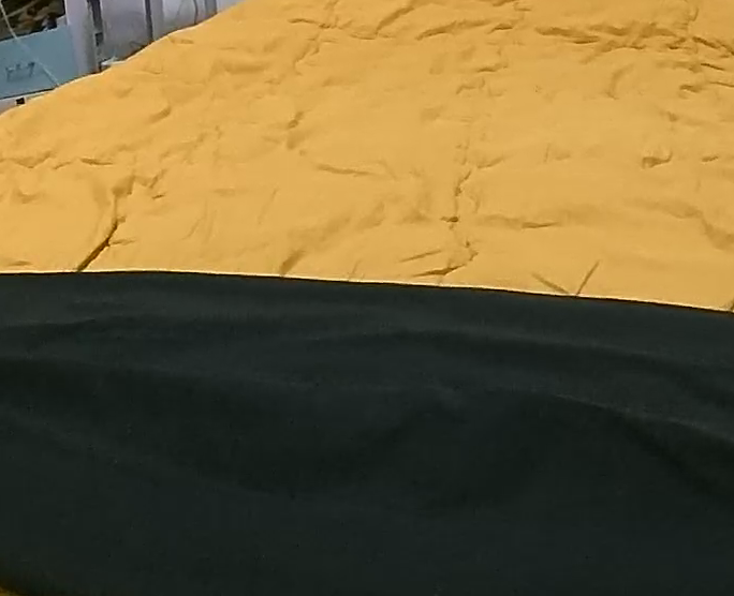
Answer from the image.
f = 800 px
distance from camera to the point at <60, 551> (cm)	33.2
camera-to-point at <528, 97> distance (cm)	113.0
lens-to-point at <58, 301> distance (cm)	64.0
the point at <69, 40> z-depth (cm)	219.9
range to the point at <48, 355> (cm)	53.8
